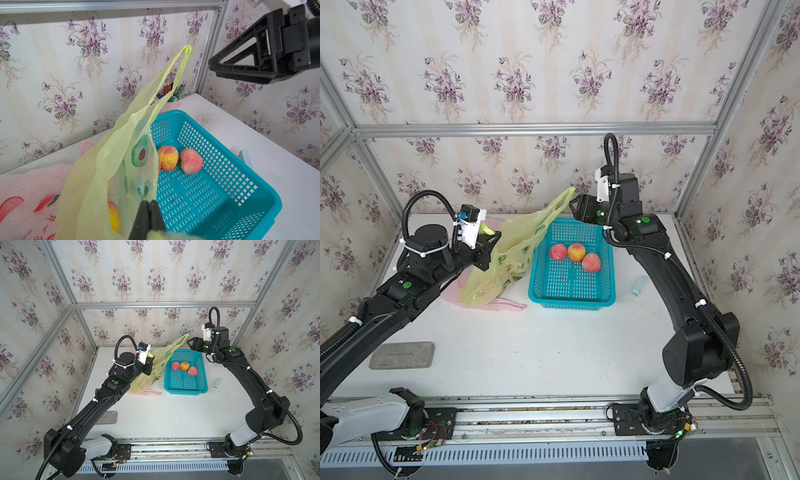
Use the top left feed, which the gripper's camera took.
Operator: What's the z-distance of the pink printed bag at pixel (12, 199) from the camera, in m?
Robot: 0.345 m
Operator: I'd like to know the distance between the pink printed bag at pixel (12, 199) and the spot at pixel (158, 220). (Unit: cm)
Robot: 45.2 cm
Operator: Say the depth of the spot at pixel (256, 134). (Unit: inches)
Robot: 26.3 in
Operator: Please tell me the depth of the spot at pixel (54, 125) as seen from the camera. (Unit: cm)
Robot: 46.9 cm
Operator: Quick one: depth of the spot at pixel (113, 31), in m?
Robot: 0.463 m
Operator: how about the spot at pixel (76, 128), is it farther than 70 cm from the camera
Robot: no
